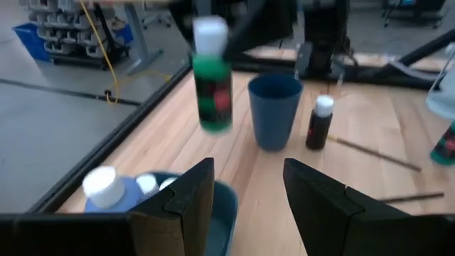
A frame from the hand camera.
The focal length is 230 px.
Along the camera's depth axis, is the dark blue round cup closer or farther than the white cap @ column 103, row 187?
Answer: farther
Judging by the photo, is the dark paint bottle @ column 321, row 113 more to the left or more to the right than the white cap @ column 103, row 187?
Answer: right
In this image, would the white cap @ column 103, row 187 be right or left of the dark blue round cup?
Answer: left
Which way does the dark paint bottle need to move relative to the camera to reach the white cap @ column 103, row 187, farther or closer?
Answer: closer
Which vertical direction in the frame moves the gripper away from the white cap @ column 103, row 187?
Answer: up
